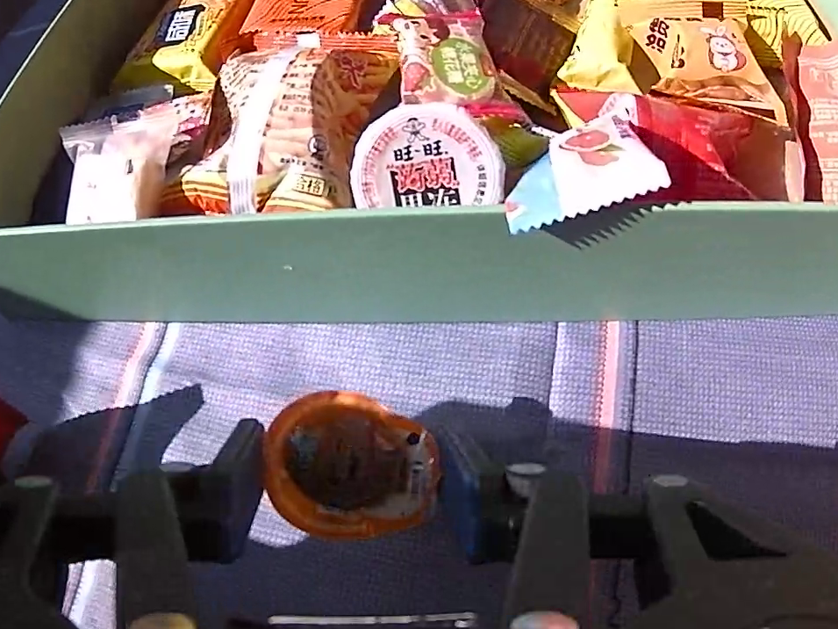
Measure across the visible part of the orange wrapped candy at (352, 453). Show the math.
Actual size ~ 3.2 cm
Edges: (352, 392), (352, 538)
Apparent size = 538 - 392 = 146 px
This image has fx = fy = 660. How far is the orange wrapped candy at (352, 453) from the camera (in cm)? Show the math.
Distance from the camera = focal length * actual size / apparent size = 660 * 3.2 / 146 = 14.5 cm
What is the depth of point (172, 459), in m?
0.207
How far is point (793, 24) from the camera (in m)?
0.226
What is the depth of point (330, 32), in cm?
27.4
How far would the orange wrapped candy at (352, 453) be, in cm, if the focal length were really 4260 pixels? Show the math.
Distance from the camera = focal length * actual size / apparent size = 4260 * 3.2 / 146 = 93.4 cm
